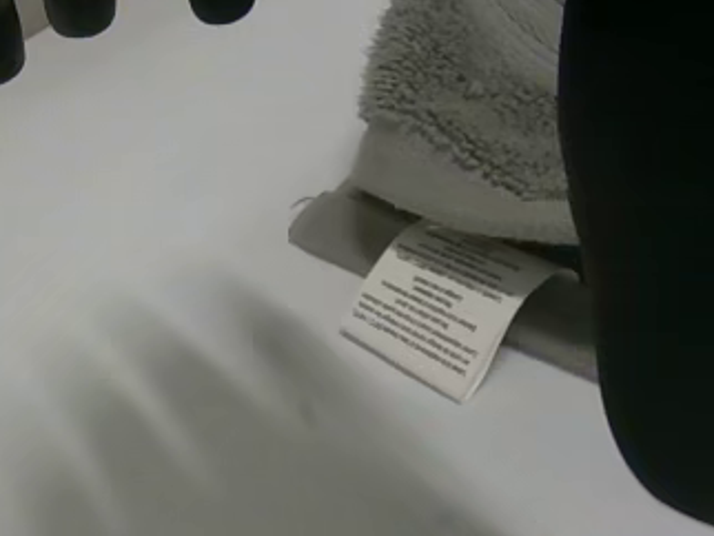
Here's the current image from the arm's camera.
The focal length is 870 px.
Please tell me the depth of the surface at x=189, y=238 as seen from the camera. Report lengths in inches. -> Depth: 15.0 in.
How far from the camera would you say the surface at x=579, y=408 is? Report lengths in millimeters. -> 271 mm, roughly.
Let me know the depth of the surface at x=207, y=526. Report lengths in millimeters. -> Somewhere near 267 mm.
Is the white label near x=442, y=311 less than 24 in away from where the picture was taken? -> yes
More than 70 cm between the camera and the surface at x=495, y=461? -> no
